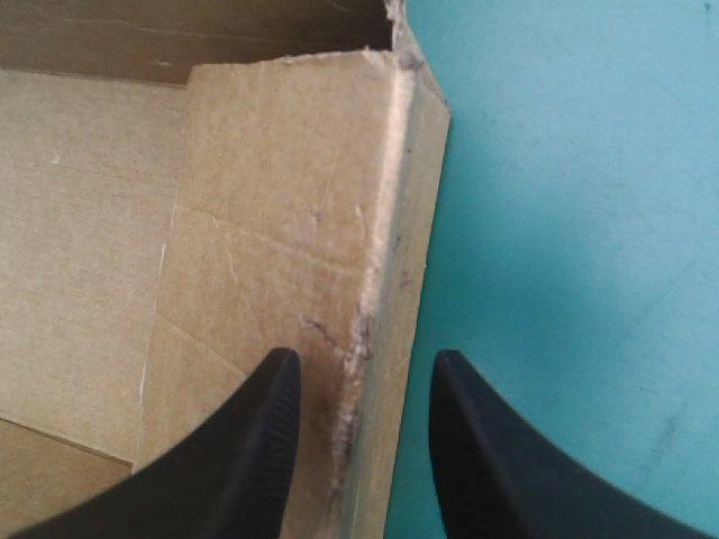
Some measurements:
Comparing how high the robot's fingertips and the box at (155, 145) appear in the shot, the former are lower.
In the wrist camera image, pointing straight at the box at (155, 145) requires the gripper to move up.
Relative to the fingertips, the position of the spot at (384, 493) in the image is lower.
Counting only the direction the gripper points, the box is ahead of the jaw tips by 12 cm.
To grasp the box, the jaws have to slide left.
